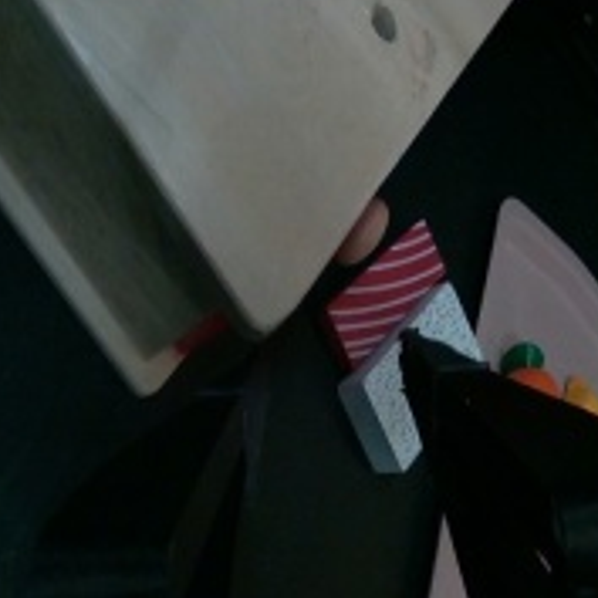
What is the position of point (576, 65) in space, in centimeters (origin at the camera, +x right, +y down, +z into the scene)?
(20.8, -13.1, 38.2)

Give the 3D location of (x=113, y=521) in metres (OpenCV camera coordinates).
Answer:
(-0.027, 0.024, 0.076)

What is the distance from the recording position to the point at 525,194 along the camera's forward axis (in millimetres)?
334

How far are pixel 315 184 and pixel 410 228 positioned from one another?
170 mm

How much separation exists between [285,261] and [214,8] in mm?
43

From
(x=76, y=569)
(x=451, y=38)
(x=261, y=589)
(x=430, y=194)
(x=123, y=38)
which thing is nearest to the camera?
(x=76, y=569)

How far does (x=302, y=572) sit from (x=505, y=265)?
0.594 feet

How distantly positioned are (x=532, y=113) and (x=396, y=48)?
0.850 ft

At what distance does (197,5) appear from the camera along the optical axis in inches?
4.32

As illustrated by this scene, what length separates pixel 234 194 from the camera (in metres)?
0.108

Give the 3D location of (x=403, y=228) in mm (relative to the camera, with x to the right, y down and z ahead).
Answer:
(56, -28, 277)

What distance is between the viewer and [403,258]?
259 mm

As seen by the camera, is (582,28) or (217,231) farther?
(582,28)

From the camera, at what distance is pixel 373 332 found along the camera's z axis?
24.3cm

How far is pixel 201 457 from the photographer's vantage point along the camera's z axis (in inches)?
3.62

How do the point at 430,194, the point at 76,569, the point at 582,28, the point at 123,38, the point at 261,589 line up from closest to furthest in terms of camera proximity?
1. the point at 76,569
2. the point at 123,38
3. the point at 261,589
4. the point at 430,194
5. the point at 582,28

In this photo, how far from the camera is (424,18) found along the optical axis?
144 millimetres

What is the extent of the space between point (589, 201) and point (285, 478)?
0.286 m

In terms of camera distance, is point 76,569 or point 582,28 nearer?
point 76,569

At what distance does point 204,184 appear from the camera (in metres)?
0.105

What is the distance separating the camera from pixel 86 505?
0.080m

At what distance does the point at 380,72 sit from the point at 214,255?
0.196ft

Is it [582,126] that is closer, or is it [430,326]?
[430,326]
